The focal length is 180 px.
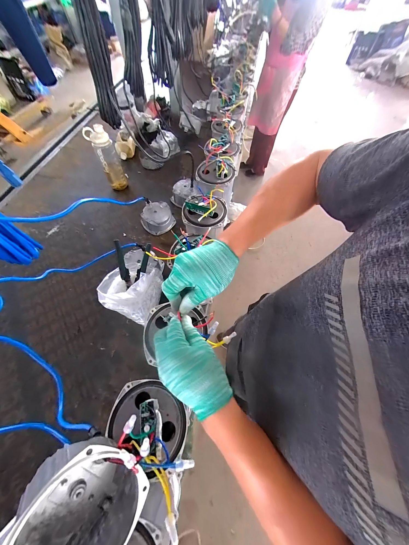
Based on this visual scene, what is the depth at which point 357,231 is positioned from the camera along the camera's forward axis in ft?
0.760

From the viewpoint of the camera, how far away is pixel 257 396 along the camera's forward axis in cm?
28.8

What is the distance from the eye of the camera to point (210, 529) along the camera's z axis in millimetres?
920

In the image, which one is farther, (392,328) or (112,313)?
(112,313)

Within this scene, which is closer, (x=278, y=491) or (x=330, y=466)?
(x=330, y=466)

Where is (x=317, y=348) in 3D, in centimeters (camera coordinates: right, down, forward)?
(13.3, 8.9, 21.5)

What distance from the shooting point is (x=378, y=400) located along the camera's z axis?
148 millimetres

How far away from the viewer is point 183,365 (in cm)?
24.5

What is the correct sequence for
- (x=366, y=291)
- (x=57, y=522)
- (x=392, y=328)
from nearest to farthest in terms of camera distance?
(x=392, y=328) < (x=366, y=291) < (x=57, y=522)

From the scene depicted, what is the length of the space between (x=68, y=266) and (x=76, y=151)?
841mm

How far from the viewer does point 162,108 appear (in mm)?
1303

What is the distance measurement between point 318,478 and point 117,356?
560mm

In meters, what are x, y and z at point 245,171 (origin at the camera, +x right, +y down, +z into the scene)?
(0.533, -1.320, 2.391)

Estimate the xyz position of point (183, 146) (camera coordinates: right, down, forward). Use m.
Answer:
(-0.133, -0.817, 1.185)

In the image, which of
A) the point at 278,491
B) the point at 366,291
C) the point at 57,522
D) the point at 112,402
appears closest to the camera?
the point at 366,291

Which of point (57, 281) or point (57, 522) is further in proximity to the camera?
point (57, 281)

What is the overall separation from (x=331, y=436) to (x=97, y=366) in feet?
2.023

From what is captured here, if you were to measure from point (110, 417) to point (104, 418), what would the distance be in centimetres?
26.4

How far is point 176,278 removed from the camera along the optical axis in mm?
267

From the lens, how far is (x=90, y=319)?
2.064 feet

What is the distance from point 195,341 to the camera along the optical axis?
28.4 centimetres

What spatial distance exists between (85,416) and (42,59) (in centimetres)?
109.1

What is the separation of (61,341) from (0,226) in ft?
1.449
